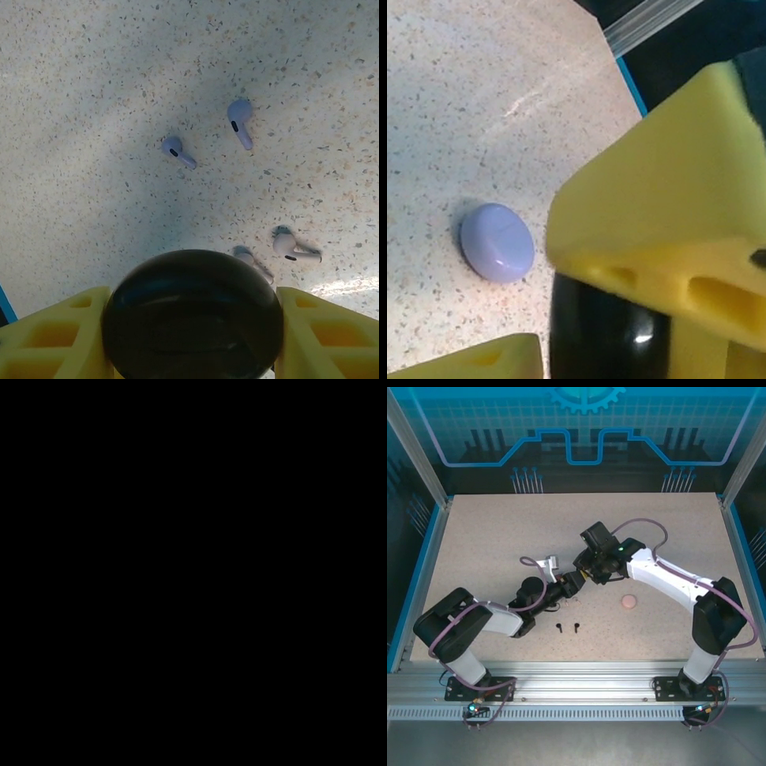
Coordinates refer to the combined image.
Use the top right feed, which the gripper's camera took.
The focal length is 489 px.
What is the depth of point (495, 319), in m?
0.272
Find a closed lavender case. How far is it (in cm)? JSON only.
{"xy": [495, 242], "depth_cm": 27.3}
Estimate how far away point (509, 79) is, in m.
0.425
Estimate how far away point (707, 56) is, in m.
0.758
